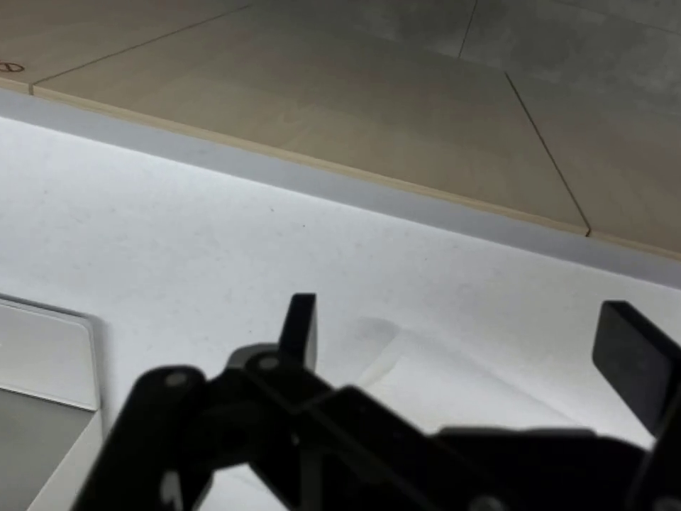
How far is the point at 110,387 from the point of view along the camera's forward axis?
1.566 feet

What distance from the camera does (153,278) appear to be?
406mm

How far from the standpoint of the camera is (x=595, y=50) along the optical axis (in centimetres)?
101.6

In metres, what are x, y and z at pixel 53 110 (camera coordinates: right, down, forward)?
(-0.203, -0.103, 0.378)

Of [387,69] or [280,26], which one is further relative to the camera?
[280,26]

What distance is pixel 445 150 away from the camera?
50.6cm

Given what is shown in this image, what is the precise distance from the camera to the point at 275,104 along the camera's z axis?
1.706 feet

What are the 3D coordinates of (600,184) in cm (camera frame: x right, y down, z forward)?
(26.6, -7.3, 52.2)

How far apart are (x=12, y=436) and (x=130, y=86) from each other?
31.4cm

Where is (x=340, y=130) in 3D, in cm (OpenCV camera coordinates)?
(0.1, -11.9, 49.5)

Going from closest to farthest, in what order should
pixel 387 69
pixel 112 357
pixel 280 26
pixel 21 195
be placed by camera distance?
pixel 21 195
pixel 112 357
pixel 387 69
pixel 280 26

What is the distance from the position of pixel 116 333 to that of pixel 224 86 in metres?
0.26

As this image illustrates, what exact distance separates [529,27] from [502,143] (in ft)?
1.91

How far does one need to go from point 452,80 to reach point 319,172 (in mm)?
481

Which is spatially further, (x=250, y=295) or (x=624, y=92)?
(x=624, y=92)

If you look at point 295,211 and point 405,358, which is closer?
point 295,211

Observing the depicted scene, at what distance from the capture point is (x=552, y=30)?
3.309 feet

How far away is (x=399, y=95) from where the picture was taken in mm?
642

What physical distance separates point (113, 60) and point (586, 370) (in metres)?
0.52

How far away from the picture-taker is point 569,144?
61.9cm

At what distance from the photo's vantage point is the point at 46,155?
36.6 cm

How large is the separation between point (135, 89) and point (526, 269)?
14.62 inches

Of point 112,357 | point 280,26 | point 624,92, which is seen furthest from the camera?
point 624,92
